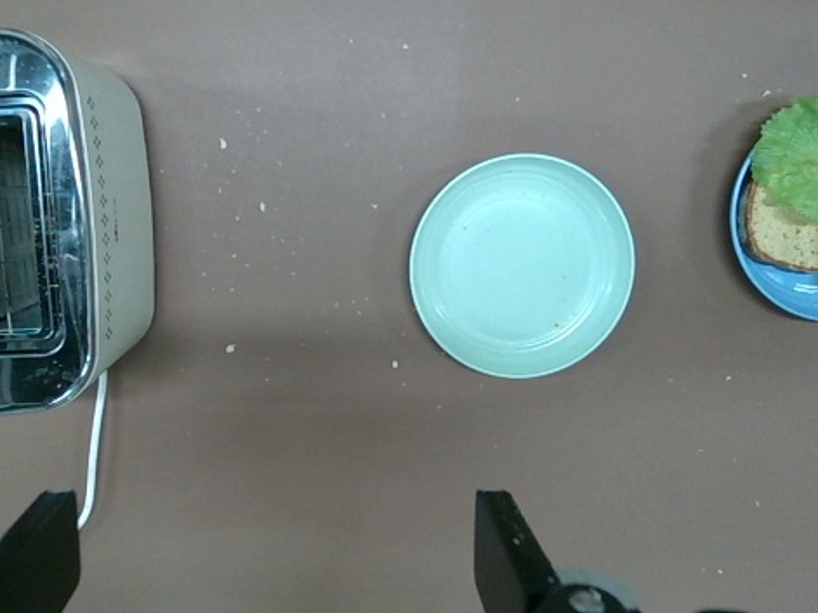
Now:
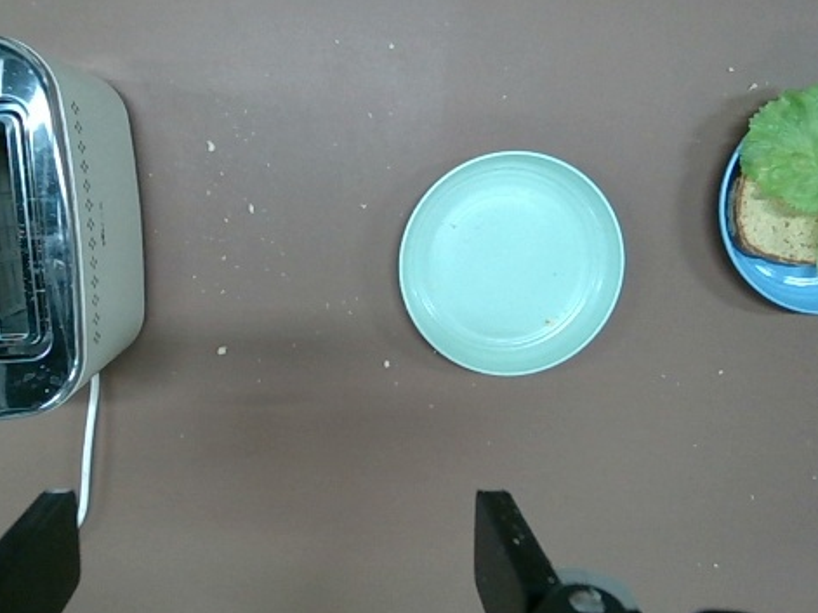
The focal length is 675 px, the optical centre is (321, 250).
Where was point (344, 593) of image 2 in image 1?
[348, 592]
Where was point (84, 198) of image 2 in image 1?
[98, 194]
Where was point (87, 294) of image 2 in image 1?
[100, 290]
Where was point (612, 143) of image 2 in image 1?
[624, 147]
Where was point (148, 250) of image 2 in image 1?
[158, 247]
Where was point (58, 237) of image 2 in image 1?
[72, 232]
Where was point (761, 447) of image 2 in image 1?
[767, 453]
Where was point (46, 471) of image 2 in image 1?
[52, 467]
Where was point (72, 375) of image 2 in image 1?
[84, 371]
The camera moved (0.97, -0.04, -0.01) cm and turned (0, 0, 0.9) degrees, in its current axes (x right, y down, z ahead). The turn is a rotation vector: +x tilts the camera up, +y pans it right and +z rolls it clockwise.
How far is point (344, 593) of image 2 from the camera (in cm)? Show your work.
In image 1: (348, 592)
Lens distortion: small
With the camera's turn undone = (348, 592) rotated by (0, 0, -0.9) degrees = (353, 592)
Shift in x = 353 − 344 = 9 px, too small to triangulate
Estimated depth ≈ 64.2 cm
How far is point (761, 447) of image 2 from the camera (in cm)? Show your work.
In image 1: (767, 453)
Lens distortion: small
With the camera's turn undone = (767, 453) rotated by (0, 0, -0.9) degrees = (770, 446)
Shift in x = 770 − 761 = 9 px, too small to triangulate
Estimated depth ≈ 62.8 cm
